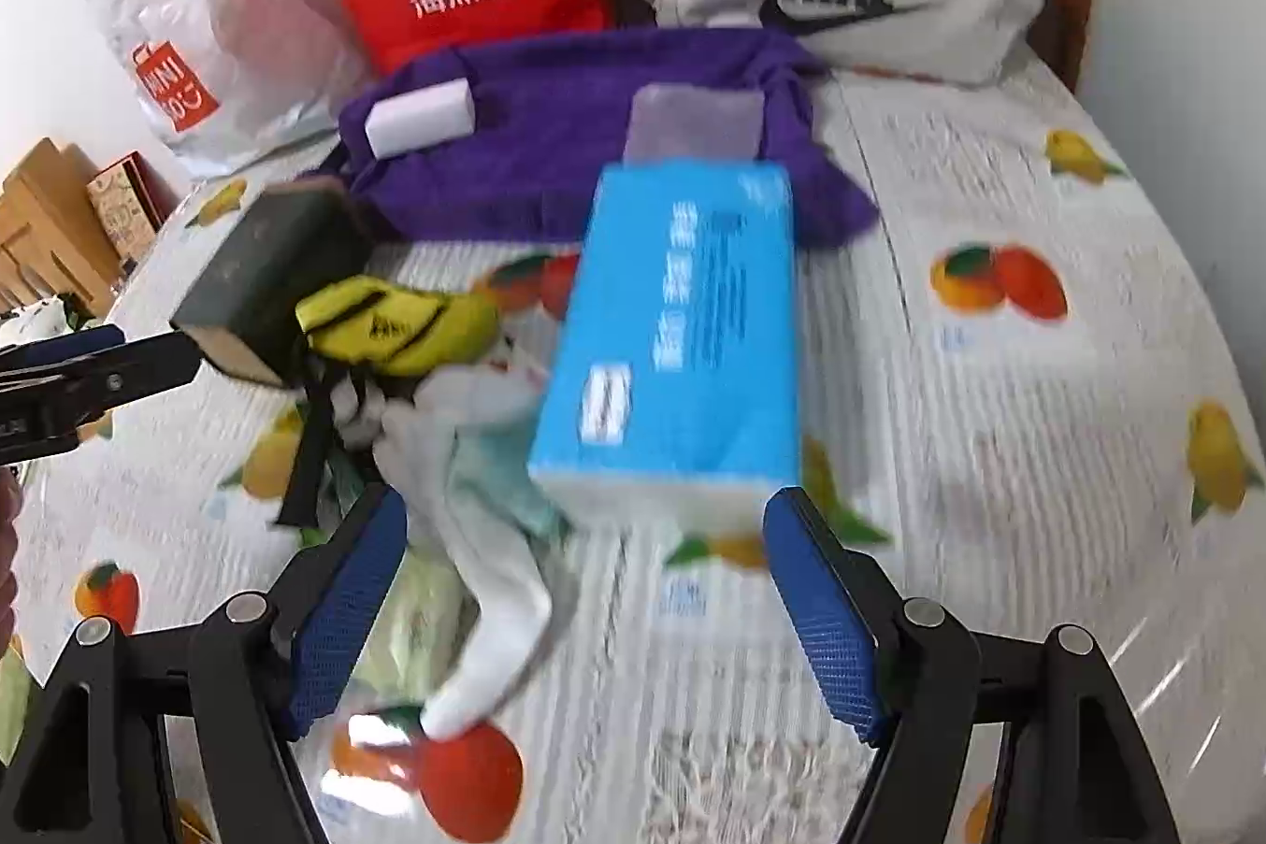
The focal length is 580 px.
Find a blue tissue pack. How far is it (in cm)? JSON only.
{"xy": [677, 343], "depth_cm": 19.4}
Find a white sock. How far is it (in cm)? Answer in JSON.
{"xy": [498, 571], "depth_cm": 20.0}
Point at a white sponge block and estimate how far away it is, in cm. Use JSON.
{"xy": [420, 119], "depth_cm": 40.0}
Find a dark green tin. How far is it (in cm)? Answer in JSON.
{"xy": [266, 278], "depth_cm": 28.1}
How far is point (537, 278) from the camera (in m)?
0.31
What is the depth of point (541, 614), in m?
0.19
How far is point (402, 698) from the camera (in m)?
0.19
